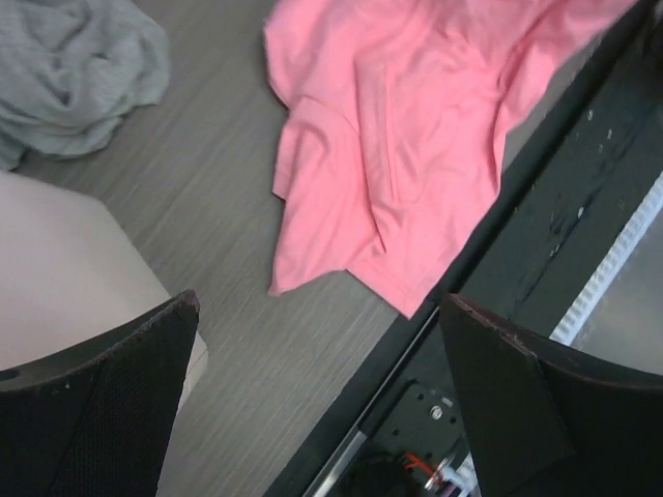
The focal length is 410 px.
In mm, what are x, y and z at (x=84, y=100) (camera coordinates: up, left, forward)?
(112, 186, 301)

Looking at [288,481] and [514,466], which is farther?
[288,481]

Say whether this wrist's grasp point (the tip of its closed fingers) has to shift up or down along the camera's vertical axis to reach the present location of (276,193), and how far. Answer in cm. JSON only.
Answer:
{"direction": "up", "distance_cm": 7.0}

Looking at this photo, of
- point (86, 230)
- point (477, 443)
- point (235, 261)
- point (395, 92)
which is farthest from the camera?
point (235, 261)

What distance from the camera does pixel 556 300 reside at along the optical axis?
0.402m

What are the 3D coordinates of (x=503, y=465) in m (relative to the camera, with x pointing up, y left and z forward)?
(-0.053, -0.042, 0.100)

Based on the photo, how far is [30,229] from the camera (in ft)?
0.722

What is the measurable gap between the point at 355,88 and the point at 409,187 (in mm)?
99

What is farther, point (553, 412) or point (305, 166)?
point (305, 166)

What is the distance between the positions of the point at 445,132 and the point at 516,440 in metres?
0.309

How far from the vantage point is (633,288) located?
414 millimetres

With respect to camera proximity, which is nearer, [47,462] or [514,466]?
[47,462]

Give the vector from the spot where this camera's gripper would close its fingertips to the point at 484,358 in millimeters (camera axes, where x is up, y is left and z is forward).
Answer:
(-11, -45, -39)

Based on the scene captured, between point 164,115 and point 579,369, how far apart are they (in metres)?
0.374

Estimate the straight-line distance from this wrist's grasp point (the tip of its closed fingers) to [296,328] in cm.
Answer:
23.3

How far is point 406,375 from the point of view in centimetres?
38.7

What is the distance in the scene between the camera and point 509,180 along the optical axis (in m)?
0.403

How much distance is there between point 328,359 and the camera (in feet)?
1.240

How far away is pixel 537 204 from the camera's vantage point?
404 millimetres

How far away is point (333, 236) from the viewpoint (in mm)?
367

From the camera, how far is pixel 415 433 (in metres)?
0.383

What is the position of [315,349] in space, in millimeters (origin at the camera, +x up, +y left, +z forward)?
(-91, 16, 376)

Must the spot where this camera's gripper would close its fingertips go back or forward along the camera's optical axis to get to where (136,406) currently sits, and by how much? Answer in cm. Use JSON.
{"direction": "back", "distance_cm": 5.0}

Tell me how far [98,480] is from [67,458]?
0.55 inches

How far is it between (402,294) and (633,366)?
25.8cm

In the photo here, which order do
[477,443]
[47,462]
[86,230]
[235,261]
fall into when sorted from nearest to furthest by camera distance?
[47,462]
[477,443]
[86,230]
[235,261]

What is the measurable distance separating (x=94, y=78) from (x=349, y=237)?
245 millimetres
